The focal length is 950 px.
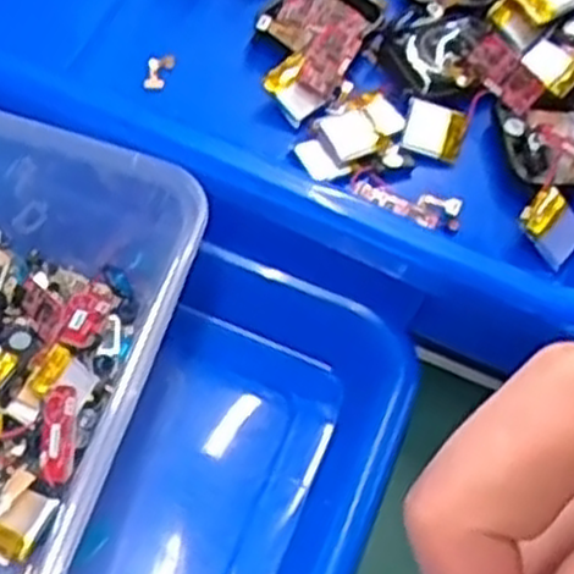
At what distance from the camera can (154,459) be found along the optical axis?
323 mm

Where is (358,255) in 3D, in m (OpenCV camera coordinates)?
(0.022, -0.010, 0.311)

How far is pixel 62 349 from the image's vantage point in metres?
0.313

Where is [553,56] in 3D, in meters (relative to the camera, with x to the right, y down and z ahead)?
(0.098, -0.085, 0.366)

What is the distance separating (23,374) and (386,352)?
0.401 feet

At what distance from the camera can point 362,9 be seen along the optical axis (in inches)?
14.82

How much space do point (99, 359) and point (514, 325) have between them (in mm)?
138

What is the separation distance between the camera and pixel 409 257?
0.302 m

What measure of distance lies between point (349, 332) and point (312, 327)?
0.045 ft

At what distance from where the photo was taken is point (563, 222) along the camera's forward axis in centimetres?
33.2

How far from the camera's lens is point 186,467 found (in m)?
0.324

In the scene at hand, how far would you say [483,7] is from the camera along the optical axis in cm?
38.1

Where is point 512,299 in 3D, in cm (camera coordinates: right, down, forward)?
(6.8, 0.4, 29.9)

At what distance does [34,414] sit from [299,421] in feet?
0.299

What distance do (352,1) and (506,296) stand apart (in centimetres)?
14.4

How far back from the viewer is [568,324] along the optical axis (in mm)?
298

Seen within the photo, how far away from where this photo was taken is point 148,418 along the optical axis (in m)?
0.331
